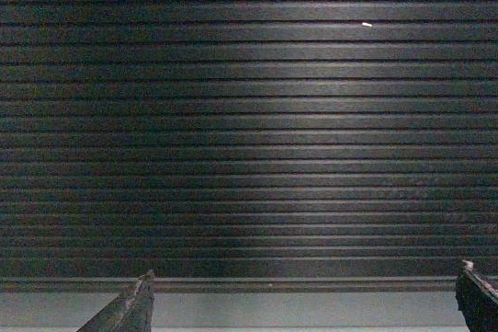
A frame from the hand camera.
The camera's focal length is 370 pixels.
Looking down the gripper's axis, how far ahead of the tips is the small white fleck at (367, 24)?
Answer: About 41.5cm.
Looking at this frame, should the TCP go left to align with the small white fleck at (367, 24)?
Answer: No.
